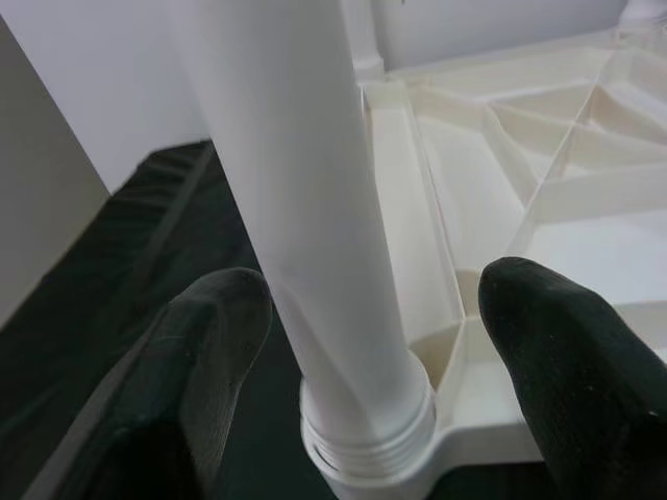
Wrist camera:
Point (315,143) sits 89 millimeters from the camera.
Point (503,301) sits 90 millimeters from the camera.
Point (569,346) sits 66 millimeters from the camera.
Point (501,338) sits 91 millimeters from the camera.
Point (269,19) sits 77 millimeters from the camera.
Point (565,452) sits 68 millimeters from the camera.
